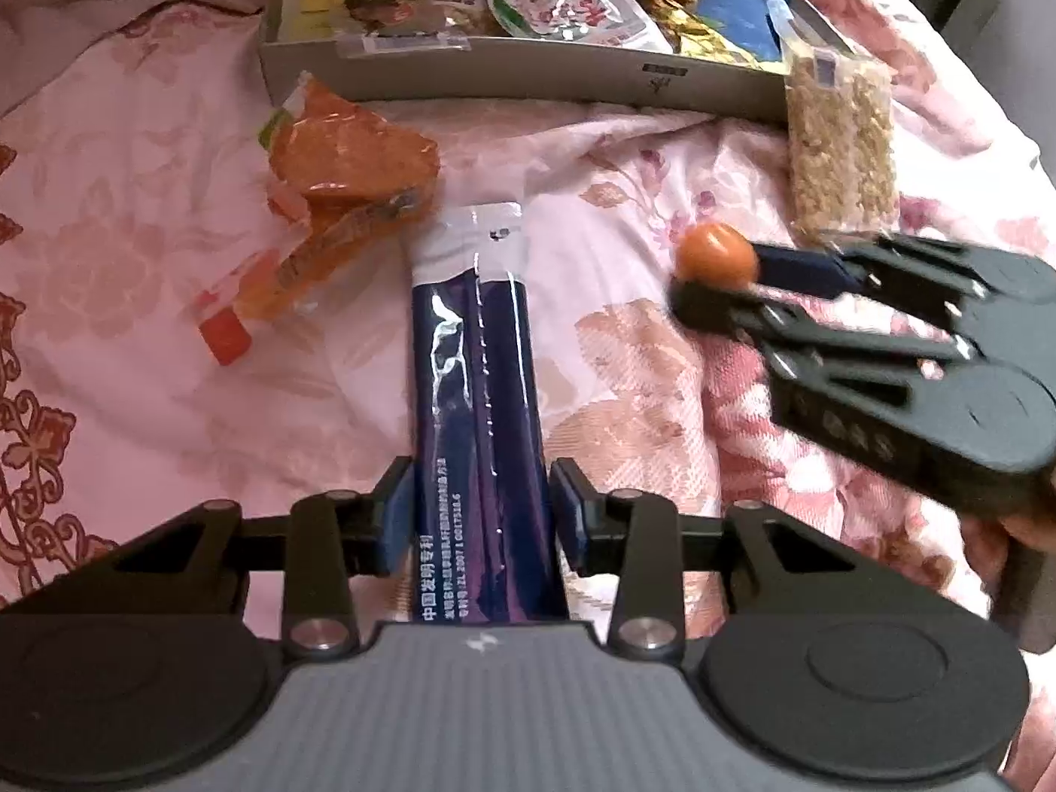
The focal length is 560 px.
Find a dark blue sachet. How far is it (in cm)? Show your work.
Pixel: (473, 386)
Opposite edges: (416, 420), (538, 410)
Span in pixels = sqrt((538 - 416)**2 + (420 - 410)**2) = 122 px
Actual span ~ 3.4 cm
Distance = focal length * actual span / span in pixels = 560 * 3.4 / 122 = 15.6 cm
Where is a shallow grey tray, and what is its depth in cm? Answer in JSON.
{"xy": [556, 74], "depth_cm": 23.2}
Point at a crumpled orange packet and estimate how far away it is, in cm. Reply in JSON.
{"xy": [338, 190], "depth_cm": 15.4}
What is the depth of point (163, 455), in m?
0.15
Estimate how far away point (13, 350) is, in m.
0.15
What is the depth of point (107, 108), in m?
0.20
